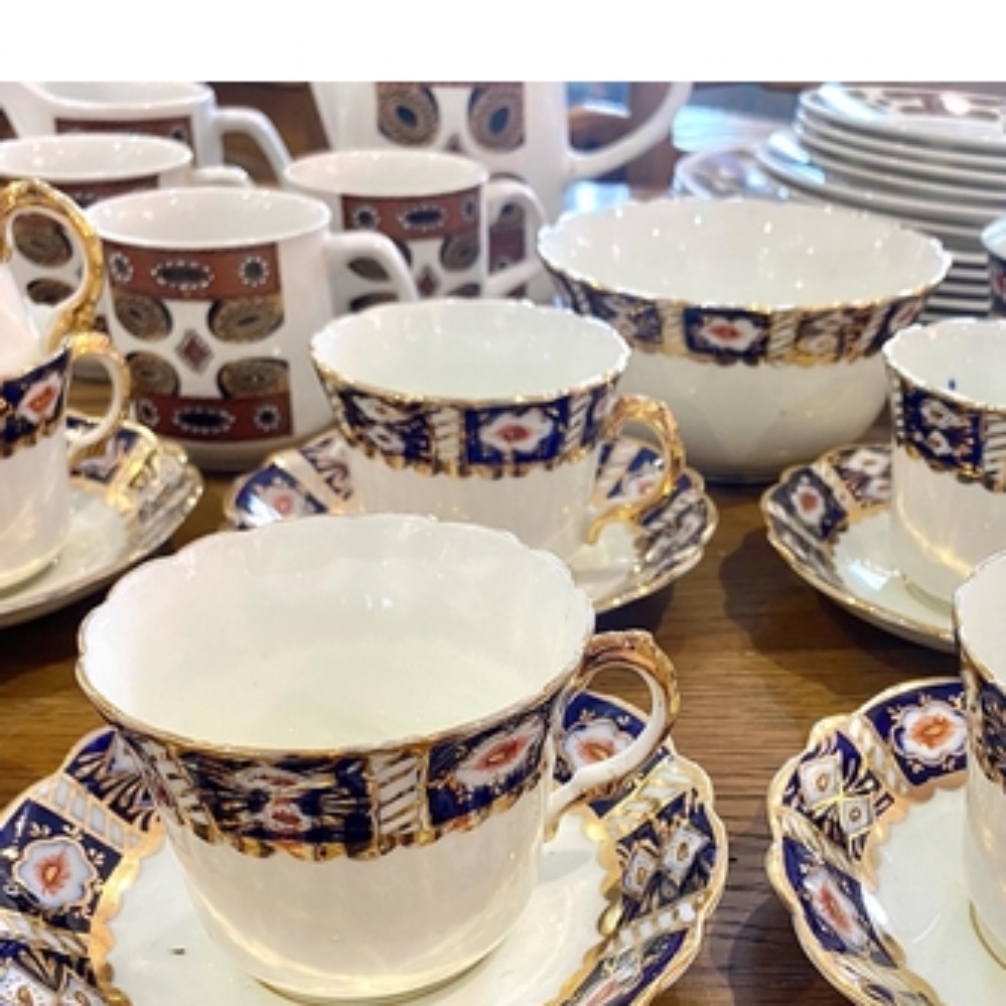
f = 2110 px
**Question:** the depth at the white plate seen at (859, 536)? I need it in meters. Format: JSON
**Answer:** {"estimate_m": 0.630}

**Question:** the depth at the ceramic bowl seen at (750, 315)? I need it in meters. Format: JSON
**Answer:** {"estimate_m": 0.625}

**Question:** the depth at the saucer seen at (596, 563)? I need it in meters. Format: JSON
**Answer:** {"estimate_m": 0.611}

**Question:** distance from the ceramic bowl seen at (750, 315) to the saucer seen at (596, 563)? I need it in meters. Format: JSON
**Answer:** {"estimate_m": 0.088}

